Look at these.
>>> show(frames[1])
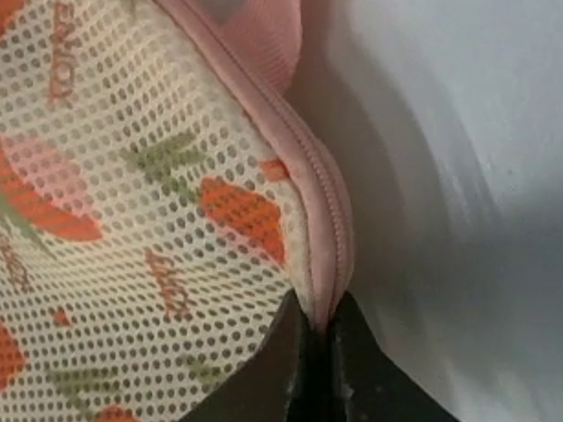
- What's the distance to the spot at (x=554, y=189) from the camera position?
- ~0.110 meters
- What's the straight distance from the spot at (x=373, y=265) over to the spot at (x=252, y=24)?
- ~0.054 meters
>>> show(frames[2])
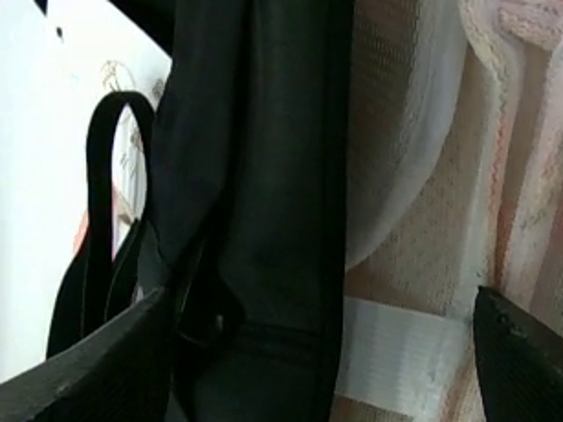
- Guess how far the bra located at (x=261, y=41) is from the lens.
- ~0.140 meters
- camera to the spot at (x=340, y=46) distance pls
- ~0.136 meters
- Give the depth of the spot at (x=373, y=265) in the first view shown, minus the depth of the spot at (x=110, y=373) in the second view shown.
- 0.040 meters
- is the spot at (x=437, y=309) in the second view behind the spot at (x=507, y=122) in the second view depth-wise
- yep
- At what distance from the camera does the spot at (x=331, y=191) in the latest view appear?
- ~0.142 meters
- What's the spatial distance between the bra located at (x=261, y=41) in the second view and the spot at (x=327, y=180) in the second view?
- ~0.030 meters
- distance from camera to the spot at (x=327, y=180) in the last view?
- ~0.141 meters
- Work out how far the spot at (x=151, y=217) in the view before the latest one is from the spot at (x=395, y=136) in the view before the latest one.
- ~0.052 meters
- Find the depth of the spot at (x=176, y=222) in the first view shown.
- ~0.144 meters
